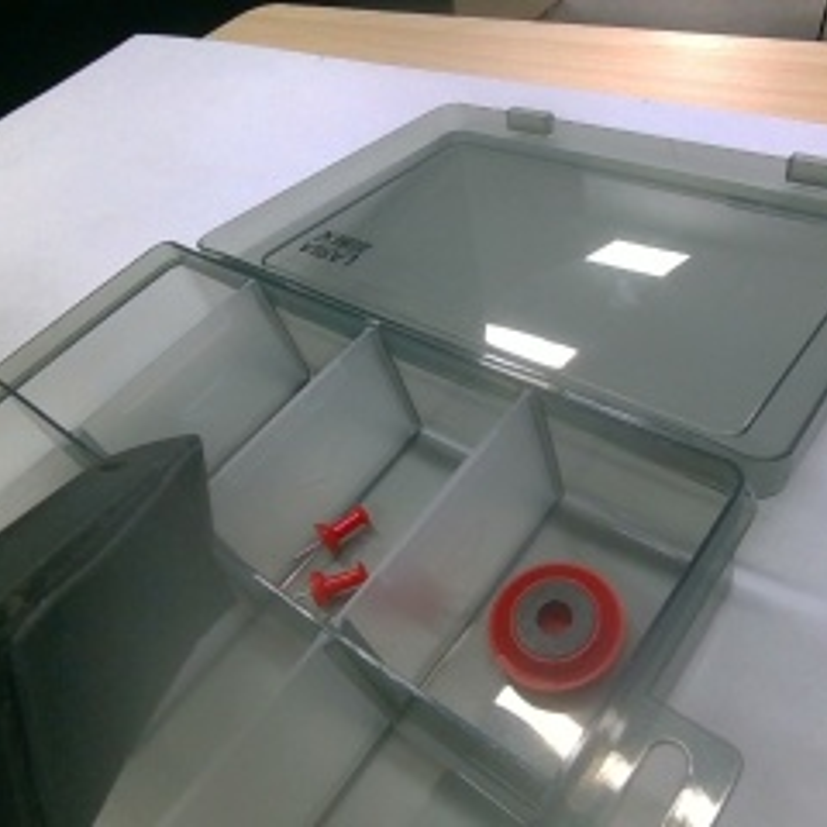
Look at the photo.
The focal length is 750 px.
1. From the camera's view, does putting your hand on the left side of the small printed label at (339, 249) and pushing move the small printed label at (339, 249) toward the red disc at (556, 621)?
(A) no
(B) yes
(B) yes
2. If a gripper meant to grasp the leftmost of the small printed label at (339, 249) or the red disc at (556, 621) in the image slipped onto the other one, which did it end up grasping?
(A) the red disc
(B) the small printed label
(A) the red disc
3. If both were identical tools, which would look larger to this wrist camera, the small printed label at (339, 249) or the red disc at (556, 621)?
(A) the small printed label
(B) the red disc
(B) the red disc
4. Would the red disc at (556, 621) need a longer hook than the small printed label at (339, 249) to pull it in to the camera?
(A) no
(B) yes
(A) no
